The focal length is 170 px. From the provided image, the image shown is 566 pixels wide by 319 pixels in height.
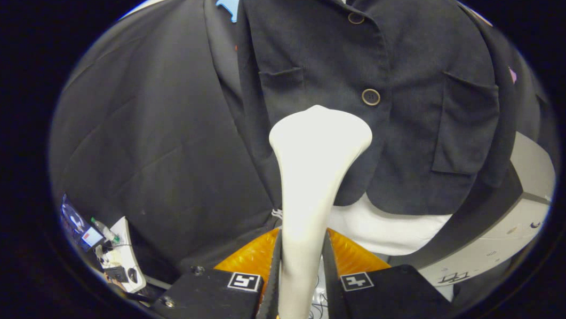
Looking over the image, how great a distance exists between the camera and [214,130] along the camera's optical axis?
2.665 feet

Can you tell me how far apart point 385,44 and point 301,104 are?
146 mm

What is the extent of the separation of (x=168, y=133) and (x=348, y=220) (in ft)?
2.628

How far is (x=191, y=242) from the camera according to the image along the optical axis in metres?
0.855

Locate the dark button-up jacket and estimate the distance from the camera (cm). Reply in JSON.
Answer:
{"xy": [385, 100], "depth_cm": 15.8}

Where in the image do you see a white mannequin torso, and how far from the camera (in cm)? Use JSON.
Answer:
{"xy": [385, 228], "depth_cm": 23.5}

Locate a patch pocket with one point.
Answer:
[465, 127]

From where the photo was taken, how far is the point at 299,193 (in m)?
0.130

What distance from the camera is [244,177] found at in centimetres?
100.4

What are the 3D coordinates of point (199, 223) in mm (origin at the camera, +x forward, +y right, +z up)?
(878, -514, -428)

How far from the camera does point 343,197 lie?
232 millimetres

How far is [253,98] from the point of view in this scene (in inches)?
11.35

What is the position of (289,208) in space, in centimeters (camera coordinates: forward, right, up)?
(12.9, 0.4, -4.3)

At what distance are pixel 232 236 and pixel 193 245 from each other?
0.994ft

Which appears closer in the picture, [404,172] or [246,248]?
[246,248]

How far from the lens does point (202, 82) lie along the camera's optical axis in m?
0.683

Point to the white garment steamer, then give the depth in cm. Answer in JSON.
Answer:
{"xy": [313, 180], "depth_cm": 13.2}

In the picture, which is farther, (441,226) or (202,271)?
(441,226)

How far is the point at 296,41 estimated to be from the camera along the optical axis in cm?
17.0

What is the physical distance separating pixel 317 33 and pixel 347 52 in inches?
1.88

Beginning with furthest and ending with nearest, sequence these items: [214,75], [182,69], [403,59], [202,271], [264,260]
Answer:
[214,75] → [182,69] → [403,59] → [264,260] → [202,271]
